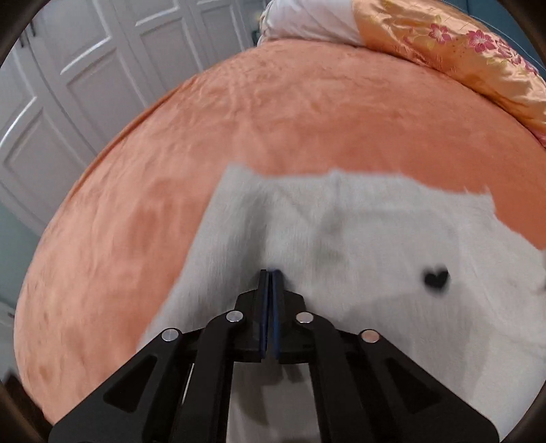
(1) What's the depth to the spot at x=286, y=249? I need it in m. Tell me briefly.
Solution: From the viewpoint of this photo, the spot at x=286, y=249 is 0.127 m away.
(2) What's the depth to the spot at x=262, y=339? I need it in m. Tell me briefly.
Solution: From the viewpoint of this photo, the spot at x=262, y=339 is 0.069 m away.
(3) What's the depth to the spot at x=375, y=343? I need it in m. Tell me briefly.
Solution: From the viewpoint of this photo, the spot at x=375, y=343 is 0.060 m away.
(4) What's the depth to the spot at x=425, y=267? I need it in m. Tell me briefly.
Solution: From the viewpoint of this photo, the spot at x=425, y=267 is 0.102 m away.
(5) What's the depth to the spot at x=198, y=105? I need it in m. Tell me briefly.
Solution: From the viewpoint of this photo, the spot at x=198, y=105 is 0.278 m away.
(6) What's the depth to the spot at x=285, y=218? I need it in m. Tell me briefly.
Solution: From the viewpoint of this photo, the spot at x=285, y=218 is 0.138 m away.
